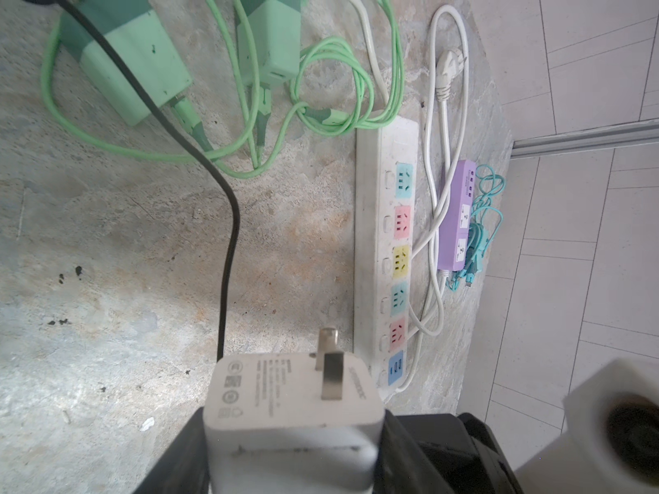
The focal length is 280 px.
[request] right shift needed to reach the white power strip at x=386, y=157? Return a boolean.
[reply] true
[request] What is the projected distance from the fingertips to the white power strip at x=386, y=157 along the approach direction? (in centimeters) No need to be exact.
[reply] 23
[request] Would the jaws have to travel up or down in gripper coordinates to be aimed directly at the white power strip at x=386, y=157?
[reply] up
